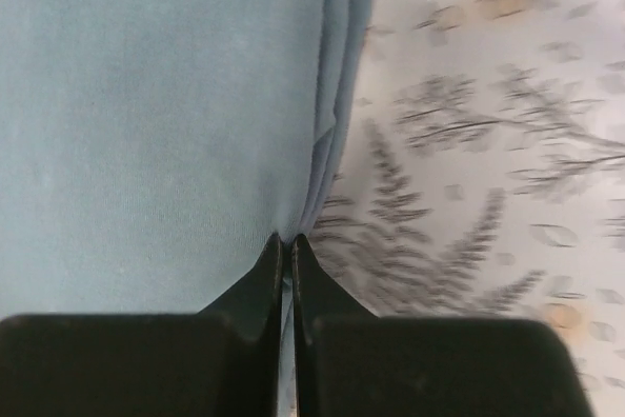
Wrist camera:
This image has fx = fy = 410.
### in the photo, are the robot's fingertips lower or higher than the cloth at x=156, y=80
lower

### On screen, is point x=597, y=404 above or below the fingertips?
below

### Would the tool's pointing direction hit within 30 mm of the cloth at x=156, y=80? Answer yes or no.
no

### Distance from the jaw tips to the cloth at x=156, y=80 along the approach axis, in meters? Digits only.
0.043

